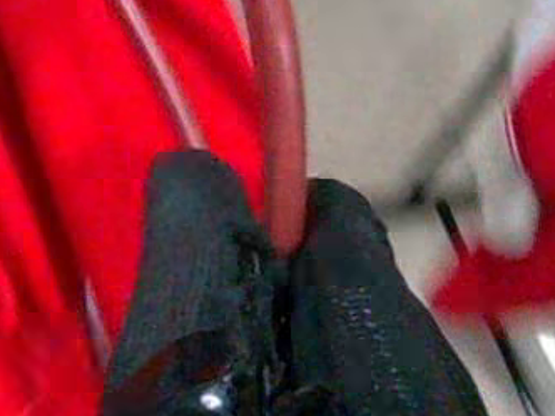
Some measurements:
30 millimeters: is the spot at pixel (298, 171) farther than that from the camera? yes
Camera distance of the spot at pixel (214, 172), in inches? about 3.2 inches
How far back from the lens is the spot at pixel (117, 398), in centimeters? about 6.1 centimeters
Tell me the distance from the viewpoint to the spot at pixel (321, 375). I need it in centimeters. about 6.3 centimeters
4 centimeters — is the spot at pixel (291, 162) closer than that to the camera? no
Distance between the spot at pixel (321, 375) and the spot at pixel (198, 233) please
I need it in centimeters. about 1.9 centimeters
